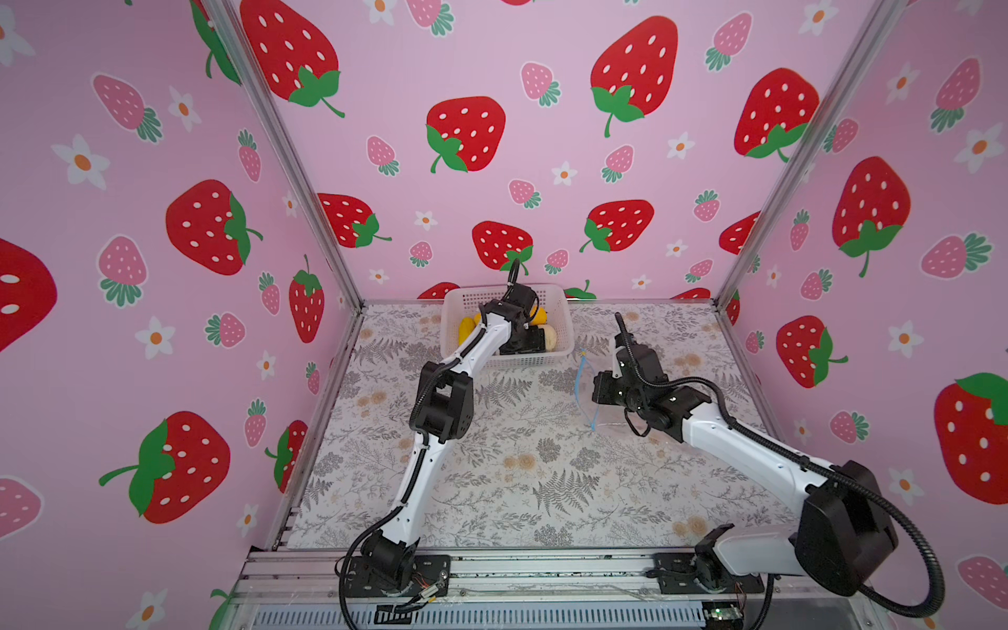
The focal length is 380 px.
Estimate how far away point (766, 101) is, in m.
0.829
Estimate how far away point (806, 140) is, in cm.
87.7
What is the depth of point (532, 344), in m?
0.968
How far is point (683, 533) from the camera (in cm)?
80.9
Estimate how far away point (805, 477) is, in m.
0.451
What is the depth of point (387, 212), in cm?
103.8
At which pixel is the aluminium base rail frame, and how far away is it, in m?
(278, 589), 0.744 m
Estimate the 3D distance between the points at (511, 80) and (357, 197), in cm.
48.4
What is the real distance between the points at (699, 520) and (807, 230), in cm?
71.9
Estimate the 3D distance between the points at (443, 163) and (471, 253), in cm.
27.0
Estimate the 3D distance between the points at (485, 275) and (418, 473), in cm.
67.8
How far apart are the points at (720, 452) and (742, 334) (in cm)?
76.7
